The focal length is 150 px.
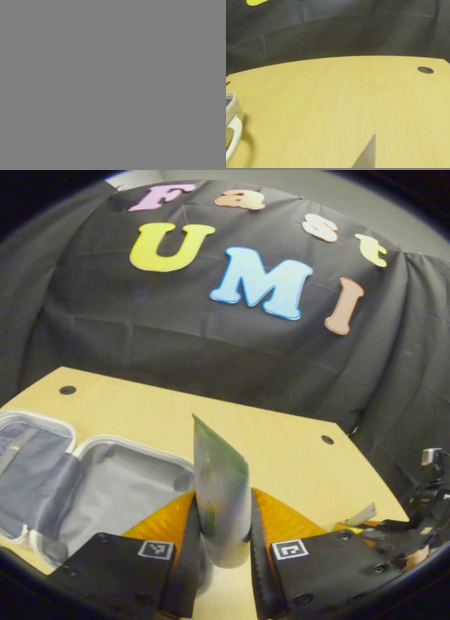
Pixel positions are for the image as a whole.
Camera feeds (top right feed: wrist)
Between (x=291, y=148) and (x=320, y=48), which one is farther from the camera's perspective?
(x=320, y=48)

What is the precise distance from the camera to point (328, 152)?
0.200 meters

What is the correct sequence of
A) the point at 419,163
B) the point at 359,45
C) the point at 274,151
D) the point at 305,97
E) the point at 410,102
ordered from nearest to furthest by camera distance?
the point at 419,163, the point at 274,151, the point at 410,102, the point at 305,97, the point at 359,45

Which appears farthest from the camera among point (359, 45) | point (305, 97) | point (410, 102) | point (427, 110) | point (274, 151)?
point (359, 45)

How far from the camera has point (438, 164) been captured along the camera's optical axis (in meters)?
0.138

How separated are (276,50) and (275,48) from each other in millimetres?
21

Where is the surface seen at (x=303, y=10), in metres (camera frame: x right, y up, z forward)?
(-0.199, 0.454, 0.665)

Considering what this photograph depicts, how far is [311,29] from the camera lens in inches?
27.94

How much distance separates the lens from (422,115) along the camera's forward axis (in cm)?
24.0

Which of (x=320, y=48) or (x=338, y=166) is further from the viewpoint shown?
(x=320, y=48)

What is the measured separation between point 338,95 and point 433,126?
22.4 centimetres

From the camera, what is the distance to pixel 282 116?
30.3cm

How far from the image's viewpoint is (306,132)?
247mm

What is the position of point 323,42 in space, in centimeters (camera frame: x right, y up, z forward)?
(-8.2, 24.5, 73.1)

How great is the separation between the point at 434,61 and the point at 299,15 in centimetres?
70.1

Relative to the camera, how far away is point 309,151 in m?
0.207

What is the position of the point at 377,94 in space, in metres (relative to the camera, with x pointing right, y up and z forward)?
(0.092, -0.027, 0.325)

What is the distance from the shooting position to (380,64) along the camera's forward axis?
1.639 feet

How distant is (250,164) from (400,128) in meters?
0.285

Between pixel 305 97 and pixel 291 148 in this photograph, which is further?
pixel 305 97

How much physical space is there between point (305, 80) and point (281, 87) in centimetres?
8.2

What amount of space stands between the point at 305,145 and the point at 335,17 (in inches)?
25.79

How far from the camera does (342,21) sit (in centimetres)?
65.5
